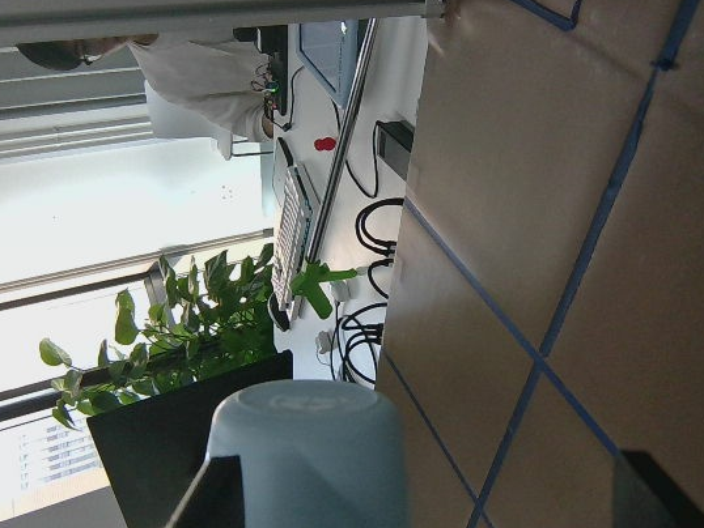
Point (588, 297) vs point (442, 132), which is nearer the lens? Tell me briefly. Closer: point (588, 297)
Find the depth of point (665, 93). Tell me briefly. Estimated at 328 millimetres.
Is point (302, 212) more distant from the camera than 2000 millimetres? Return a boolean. false
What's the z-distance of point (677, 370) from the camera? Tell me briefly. Approximately 365 millimetres.
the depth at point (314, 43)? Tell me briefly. Depth: 919 millimetres.
